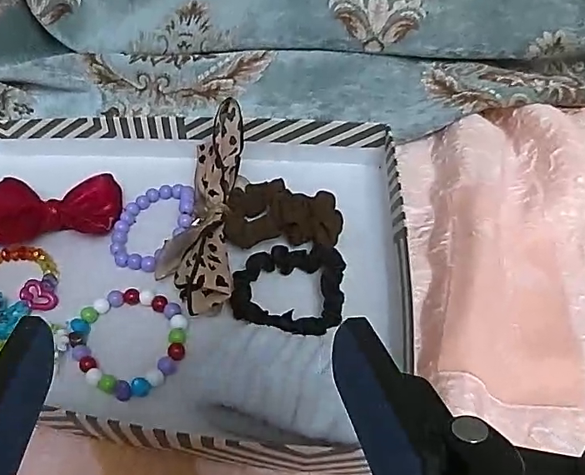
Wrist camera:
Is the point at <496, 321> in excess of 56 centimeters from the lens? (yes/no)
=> no
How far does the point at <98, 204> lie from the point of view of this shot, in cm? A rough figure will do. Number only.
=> 32
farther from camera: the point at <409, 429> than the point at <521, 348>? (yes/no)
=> no
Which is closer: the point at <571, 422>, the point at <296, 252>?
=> point at <571, 422>
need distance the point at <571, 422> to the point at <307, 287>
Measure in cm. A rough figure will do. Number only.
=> 17
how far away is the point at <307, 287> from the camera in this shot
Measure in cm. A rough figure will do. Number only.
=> 29
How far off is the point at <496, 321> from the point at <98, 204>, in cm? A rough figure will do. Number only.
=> 26
